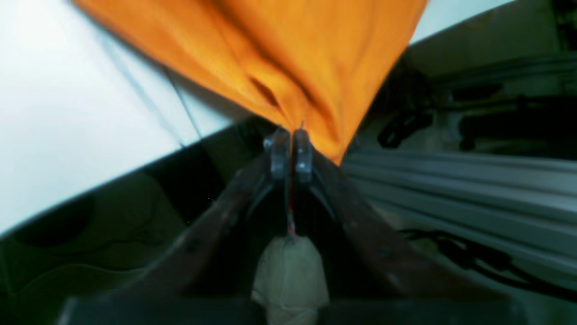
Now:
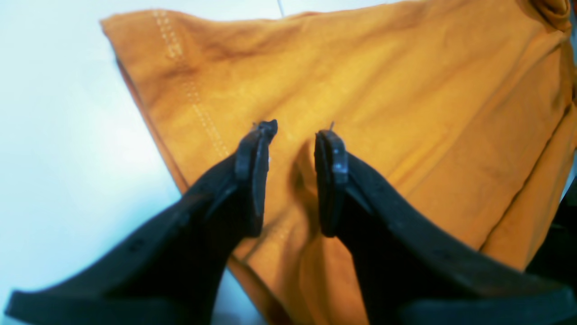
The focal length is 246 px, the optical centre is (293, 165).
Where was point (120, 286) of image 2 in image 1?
on the gripper
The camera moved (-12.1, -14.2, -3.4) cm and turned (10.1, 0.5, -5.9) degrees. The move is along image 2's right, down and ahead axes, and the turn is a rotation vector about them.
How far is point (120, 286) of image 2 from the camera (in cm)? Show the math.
In image 1: it moves with the camera, so can't triangulate
Depth by eye ≈ 4.8 cm
